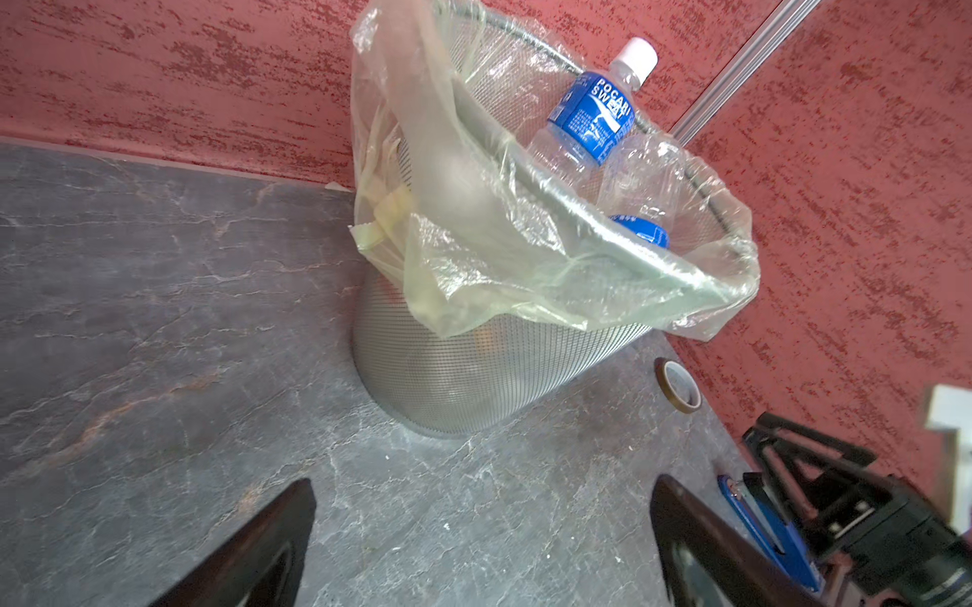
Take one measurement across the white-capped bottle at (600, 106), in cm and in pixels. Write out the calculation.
Real size ≈ 6.0 cm
Endpoints: (572, 85), (629, 129)
Apparent size = sqrt((629 - 572)^2 + (129 - 85)^2) = 72 px
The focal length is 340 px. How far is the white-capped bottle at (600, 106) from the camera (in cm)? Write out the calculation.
Depth = focal length * real size / apparent size = 340 * 6.0 / 72 = 28.3 cm
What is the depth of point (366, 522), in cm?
28.6
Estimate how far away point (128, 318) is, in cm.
28.5
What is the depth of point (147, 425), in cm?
25.5
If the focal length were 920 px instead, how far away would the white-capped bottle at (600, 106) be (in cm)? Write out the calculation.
Depth = focal length * real size / apparent size = 920 * 6.0 / 72 = 76.7 cm
